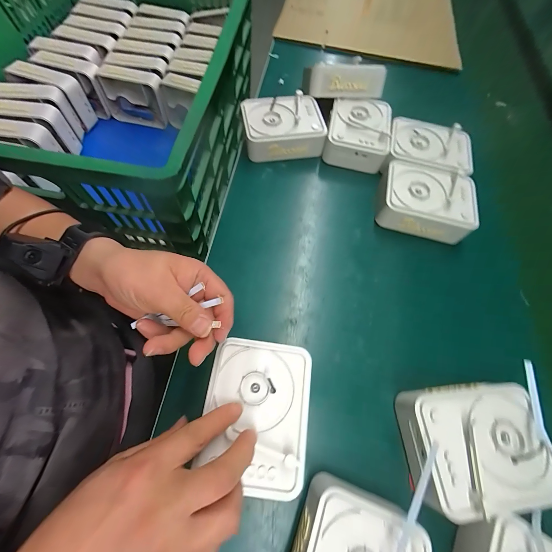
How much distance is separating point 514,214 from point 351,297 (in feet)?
1.900

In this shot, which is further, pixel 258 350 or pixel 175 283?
pixel 258 350

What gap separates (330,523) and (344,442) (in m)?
0.070

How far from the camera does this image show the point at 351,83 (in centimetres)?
40.1

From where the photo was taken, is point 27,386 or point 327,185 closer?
point 27,386

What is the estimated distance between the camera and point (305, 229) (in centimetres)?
36.4

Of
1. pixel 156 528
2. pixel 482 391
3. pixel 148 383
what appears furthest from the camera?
pixel 148 383

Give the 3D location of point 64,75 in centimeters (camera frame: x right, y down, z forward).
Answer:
(-41.0, -38.9, 48.4)

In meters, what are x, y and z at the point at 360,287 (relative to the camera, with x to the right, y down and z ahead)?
(0.112, 0.015, 0.333)

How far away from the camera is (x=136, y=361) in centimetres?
35.7

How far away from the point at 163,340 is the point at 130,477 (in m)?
0.089

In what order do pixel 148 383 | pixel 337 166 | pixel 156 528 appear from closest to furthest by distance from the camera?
pixel 156 528
pixel 148 383
pixel 337 166

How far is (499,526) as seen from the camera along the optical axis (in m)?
0.209

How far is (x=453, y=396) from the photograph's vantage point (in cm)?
25.5

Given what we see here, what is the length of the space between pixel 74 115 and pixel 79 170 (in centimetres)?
36.1

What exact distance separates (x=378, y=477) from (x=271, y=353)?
16.0 centimetres

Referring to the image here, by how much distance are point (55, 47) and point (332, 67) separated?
1.881 ft

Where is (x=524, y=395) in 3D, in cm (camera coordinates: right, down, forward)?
(25.3, 12.1, 25.3)

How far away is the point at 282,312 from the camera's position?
313 mm

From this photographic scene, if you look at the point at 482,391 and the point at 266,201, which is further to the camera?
the point at 266,201

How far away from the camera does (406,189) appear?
0.349 meters

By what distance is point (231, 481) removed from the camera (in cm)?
16.9

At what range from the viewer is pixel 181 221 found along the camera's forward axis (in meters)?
0.375
